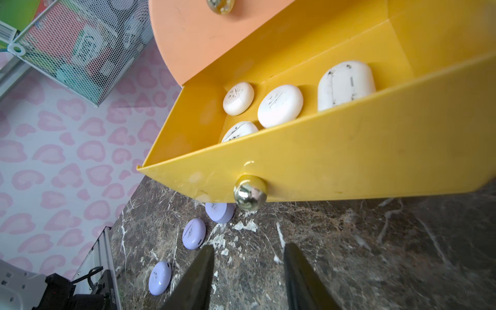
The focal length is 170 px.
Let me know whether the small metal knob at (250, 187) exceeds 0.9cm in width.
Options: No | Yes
Yes
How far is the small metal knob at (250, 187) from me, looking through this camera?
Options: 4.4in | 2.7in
4.4in
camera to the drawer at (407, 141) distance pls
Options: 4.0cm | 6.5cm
6.5cm
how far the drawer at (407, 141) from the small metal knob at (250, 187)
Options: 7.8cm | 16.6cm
7.8cm
